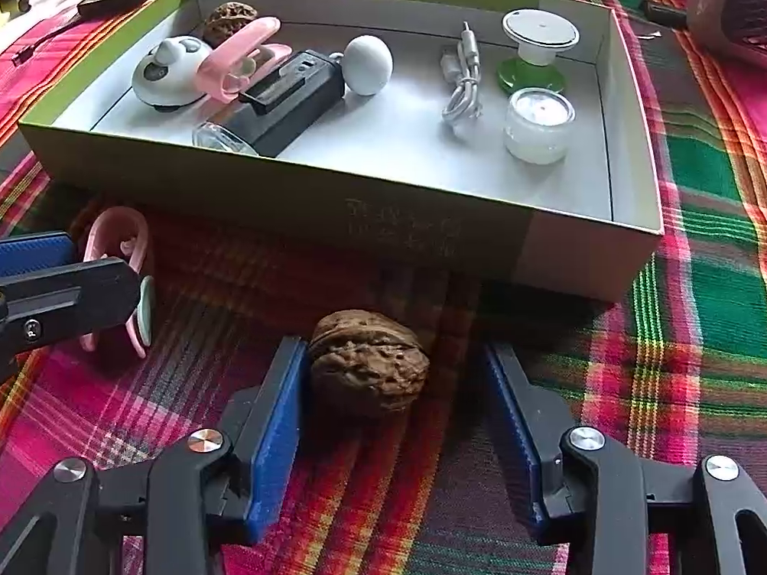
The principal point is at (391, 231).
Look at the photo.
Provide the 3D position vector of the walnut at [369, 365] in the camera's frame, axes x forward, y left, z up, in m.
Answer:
(0.105, 0.005, -0.031)
